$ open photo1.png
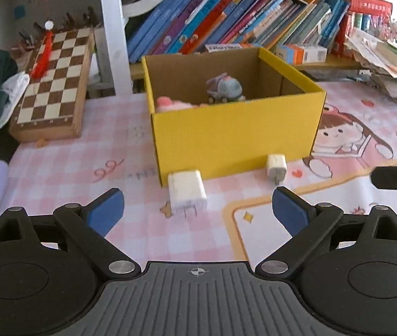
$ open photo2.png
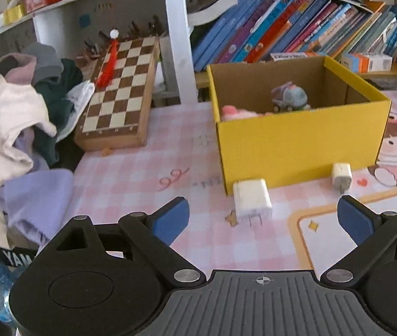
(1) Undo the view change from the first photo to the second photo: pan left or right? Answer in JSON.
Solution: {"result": "right"}
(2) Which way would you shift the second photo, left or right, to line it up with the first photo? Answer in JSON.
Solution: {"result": "left"}
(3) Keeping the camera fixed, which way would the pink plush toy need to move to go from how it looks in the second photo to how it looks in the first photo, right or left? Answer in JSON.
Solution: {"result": "left"}
